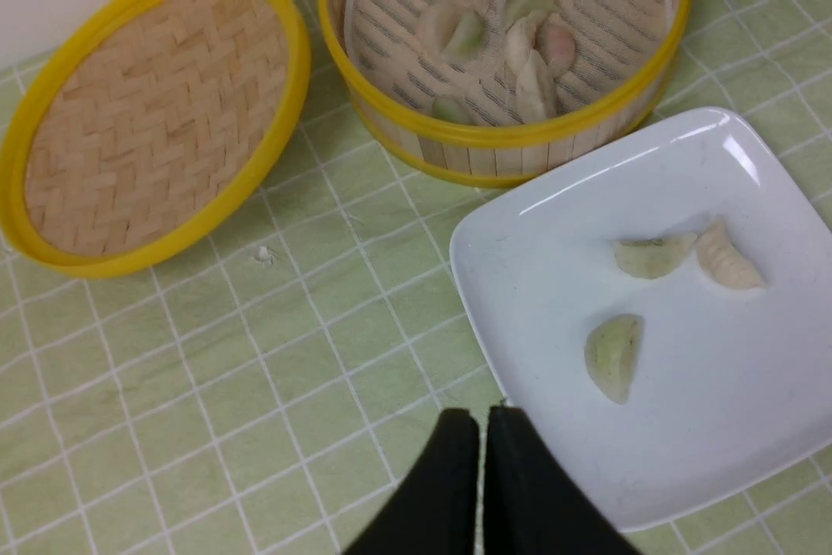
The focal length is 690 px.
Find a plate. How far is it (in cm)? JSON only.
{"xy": [776, 363], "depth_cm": 44.5}
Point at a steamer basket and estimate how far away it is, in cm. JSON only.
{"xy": [481, 156], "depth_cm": 46.5}
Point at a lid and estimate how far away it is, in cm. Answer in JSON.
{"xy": [156, 118], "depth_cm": 53.1}
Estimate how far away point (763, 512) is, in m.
0.423
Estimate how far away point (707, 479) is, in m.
0.425
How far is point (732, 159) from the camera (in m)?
0.485
